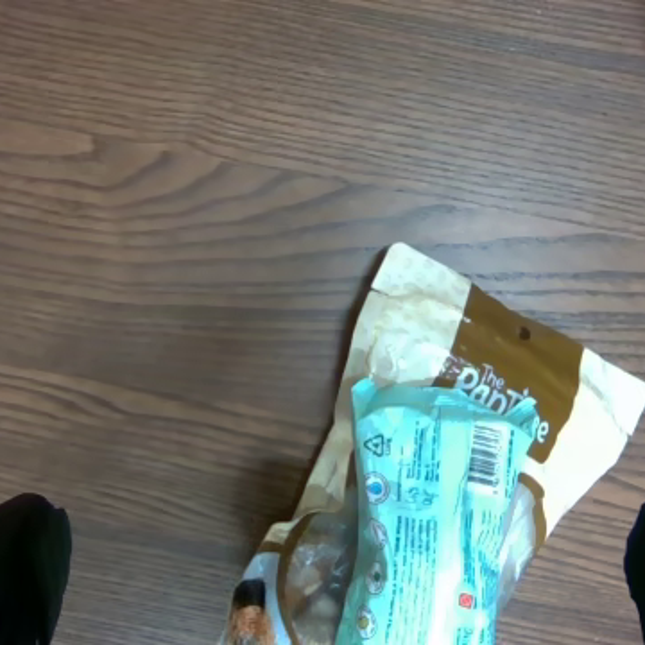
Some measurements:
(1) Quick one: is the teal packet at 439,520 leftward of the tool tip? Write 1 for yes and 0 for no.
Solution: 0
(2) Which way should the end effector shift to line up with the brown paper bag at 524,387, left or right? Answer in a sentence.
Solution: For alignment with the brown paper bag at 524,387, the direction of travel is right.
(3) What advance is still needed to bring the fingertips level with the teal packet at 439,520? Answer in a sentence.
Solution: The remaining forward travel before the fingers are even with the teal packet at 439,520 is 0.107 meters.
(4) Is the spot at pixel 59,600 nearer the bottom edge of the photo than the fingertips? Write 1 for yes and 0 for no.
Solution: 1.
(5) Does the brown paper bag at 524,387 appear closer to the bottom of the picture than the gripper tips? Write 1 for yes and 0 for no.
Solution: 0.
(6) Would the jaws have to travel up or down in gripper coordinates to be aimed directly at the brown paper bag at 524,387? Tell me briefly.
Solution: Go down.
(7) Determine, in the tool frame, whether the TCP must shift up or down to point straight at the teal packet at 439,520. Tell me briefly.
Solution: Move down.
